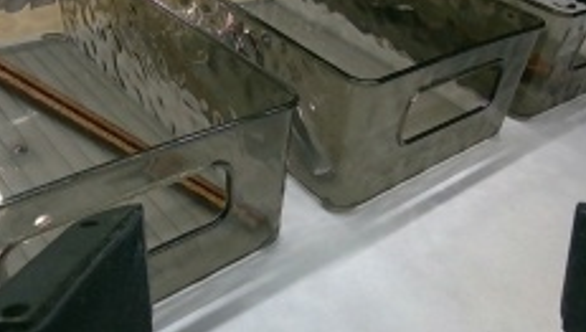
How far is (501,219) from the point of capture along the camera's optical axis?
289 millimetres

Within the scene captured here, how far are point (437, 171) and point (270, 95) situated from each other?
0.133 meters

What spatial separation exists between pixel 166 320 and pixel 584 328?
0.169m

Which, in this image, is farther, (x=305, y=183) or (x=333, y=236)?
(x=305, y=183)

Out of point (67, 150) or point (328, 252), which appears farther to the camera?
point (67, 150)

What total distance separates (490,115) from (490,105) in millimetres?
11

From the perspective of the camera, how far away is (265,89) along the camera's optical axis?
0.764 ft

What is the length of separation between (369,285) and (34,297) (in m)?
0.192

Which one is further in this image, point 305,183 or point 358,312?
point 305,183

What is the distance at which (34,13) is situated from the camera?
38.9cm

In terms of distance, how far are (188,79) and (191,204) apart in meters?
0.062

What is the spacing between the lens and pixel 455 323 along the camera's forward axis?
0.231 m

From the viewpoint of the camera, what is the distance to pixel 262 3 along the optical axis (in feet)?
1.617

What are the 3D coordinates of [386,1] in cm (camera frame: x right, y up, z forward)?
(7.0, 12.1, 41.0)

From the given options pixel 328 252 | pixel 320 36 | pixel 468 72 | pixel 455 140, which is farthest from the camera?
pixel 320 36

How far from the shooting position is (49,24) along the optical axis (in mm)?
399

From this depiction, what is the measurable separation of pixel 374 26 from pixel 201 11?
0.162 meters

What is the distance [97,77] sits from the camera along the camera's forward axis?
0.362m

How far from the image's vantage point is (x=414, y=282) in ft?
0.815

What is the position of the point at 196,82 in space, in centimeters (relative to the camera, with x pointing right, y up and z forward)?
(-4.7, 4.1, 27.5)

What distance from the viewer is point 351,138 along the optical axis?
0.252 m

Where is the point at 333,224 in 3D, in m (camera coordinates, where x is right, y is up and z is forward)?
(0.021, -0.029, 0.275)

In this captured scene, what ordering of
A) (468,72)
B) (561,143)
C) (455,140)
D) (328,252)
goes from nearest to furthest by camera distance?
(328,252)
(468,72)
(455,140)
(561,143)
